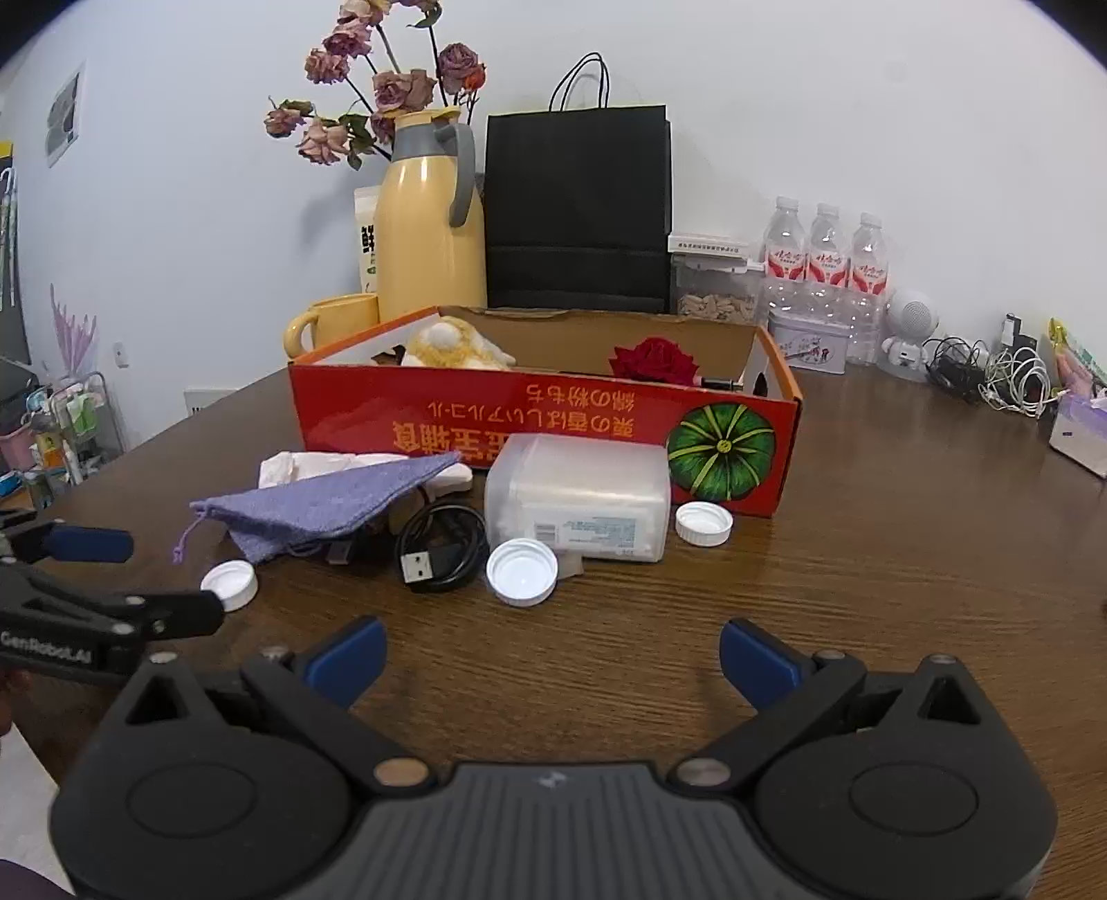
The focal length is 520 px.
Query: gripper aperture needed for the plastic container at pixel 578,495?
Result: About 8.3 centimetres across.
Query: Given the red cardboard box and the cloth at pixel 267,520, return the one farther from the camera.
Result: That would be the red cardboard box.
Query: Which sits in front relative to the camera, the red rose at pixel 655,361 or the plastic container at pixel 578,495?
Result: The plastic container is closer.
